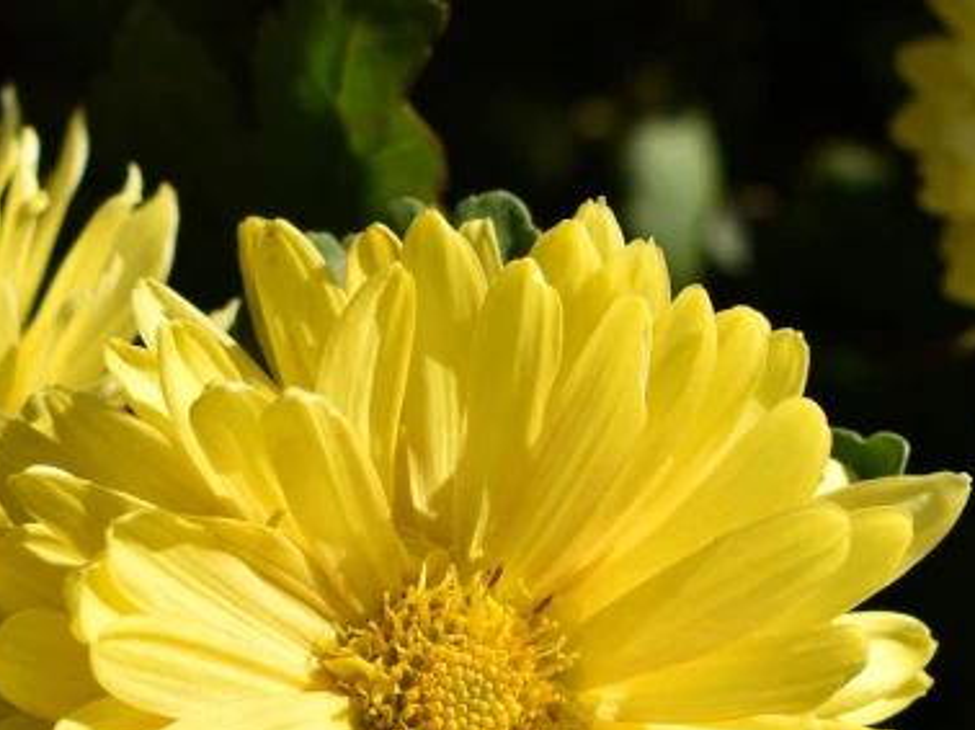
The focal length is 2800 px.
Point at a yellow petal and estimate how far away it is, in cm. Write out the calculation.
Position in the image: (439, 357)
Endpoints: (432, 519), (442, 215)
Span in pixels = √((442 − 432)² + (519 − 215)²) = 304 px
Physical span ≈ 1.8 cm
Depth = focal length × physical span / span in pixels = 2800 × 1.8 / 304 = 16.6 cm
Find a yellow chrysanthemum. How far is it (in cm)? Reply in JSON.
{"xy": [444, 692], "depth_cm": 17.0}
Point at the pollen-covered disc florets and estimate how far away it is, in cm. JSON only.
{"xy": [455, 692], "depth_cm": 17.0}
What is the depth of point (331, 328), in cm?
16.2
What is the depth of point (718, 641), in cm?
16.2
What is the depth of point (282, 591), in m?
0.169
